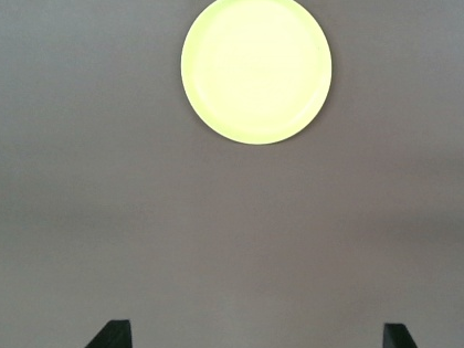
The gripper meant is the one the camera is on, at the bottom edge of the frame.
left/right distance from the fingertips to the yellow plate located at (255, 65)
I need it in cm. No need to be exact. 3 cm left.
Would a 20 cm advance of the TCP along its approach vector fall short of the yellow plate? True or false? True.
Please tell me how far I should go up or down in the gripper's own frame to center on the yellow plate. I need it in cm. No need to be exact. 16 cm up.
